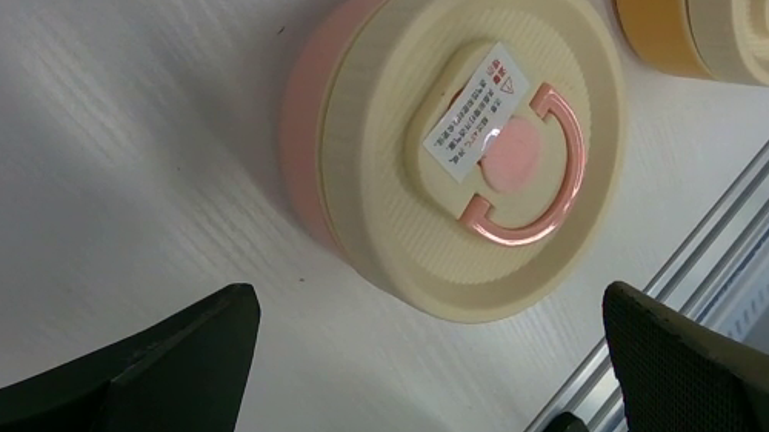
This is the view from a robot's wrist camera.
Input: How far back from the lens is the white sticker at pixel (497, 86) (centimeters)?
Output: 18.4 cm
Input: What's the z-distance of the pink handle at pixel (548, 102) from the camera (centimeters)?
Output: 19.9 cm
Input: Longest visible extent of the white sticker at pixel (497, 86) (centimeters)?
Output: 4.0 cm
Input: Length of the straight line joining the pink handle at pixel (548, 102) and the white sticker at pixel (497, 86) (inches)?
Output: 0.9 in
